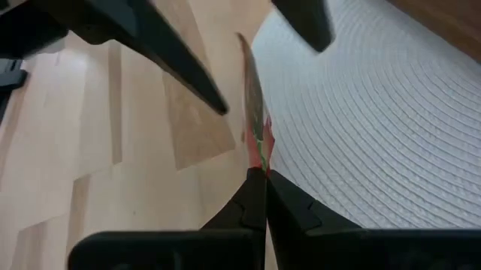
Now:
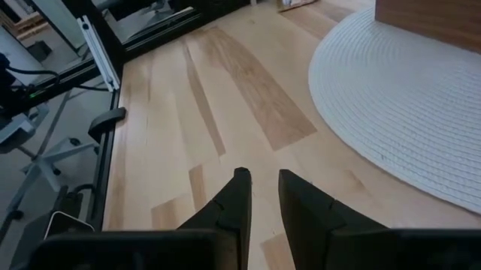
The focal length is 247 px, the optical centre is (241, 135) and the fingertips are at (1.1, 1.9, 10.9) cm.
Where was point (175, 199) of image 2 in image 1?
[49, 221]
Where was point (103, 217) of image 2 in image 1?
out of view
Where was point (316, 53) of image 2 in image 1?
[263, 25]
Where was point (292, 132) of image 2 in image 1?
[206, 144]
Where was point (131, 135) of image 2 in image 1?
[25, 111]
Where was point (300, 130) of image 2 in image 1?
[216, 145]
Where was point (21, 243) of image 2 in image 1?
out of view
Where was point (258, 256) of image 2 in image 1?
out of view
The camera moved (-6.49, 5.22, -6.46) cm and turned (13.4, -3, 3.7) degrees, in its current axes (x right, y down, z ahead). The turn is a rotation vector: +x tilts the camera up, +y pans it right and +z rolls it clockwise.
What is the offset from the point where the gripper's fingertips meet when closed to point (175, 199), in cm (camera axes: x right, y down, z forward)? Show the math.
Same point in image 1: (49, 221)
Lens distortion: small
Corrected for the turn = (49, 221) rotated by (-13.4, 3, -3.7) degrees = (55, 301)
Disparity in x = 55 - 175 = -120 px
Pixels from centre = 55 - 241 = -186 px
Depth = (focal length × move right - pixels from centre × move ahead) / disparity = (247 × (-6.49) - (-186) × (-6.46)) / (-120) = (-1603.03 - 1201.56) / (-120) = -2804.59 / (-120) = 23.4 cm
Right of the camera = (x - centre x) × depth / focal length = (175 - 241) × 23.4 / 247 = -6.3 cm
Down from the camera = (y - centre y) × depth / focal length = (199 - 135) × 23.4 / 247 = 6.1 cm
From the fingertips = (right, down, depth) - fingertips = (-6.3, 6.1, 23.4) - (1.1, 1.9, 10.9) = (-7.4, 4.2, 12.5) cm
Would closing now pinch that exact spot? no
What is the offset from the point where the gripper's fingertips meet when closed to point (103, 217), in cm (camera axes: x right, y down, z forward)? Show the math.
Same point in image 1: out of view, so can't triangulate
Depth by eye ≈ 24.4 cm
Right of the camera ≈ -13.8 cm
Down from the camera ≈ 8.2 cm
From the fingertips = (right, down, depth) - fingertips = (-13.8, 8.2, 24.4) - (1.1, 1.9, 10.9) = (-14.9, 6.3, 13.5) cm
Would closing now pinch that exact spot? no
